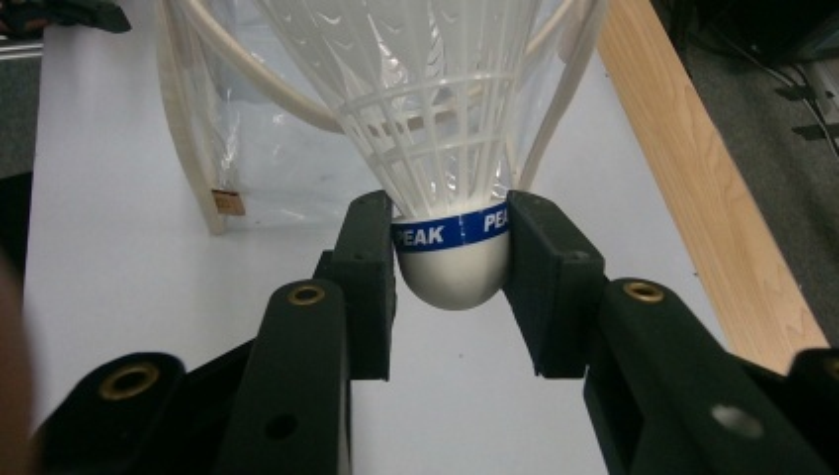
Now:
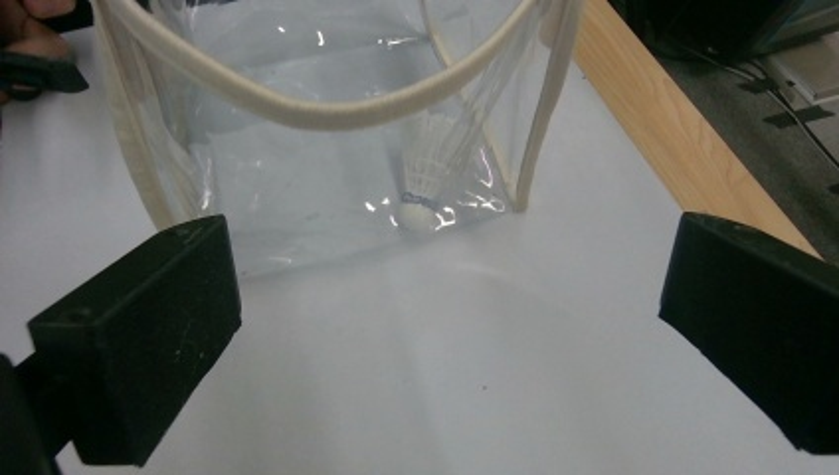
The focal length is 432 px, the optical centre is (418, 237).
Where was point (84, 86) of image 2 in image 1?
[126, 27]
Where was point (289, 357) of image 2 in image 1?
hidden
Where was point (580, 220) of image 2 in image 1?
[575, 216]
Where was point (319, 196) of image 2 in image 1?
[335, 159]
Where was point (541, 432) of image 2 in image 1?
[504, 401]
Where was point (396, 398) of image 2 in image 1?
hidden
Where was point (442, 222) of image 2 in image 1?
hidden
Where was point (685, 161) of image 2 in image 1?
[688, 172]
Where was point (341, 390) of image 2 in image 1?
hidden
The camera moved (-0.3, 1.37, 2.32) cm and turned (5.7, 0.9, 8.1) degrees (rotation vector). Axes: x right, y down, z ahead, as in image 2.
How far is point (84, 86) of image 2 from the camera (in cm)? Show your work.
Match in image 1: (126, 27)
Lens distortion: small
With the camera's turn undone = (126, 27) rotated by (-5.7, -0.9, -8.1) degrees = (104, 117)
Parallax in y = 117 − 86 = 31 px
Pixels from centre = 117 − 237 = -120 px
Depth = (focal length × move down − pixels from centre × move ahead) ÷ parallax = (432 × 1.37 − (-120) × 2.32) ÷ 31 = (591.84 − (-278.4)) ÷ 31 = 870.24 ÷ 31 = 28.1 cm
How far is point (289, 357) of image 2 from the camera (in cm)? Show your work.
Match in image 1: hidden, so can't triangulate
Depth ≈ 28.1 cm
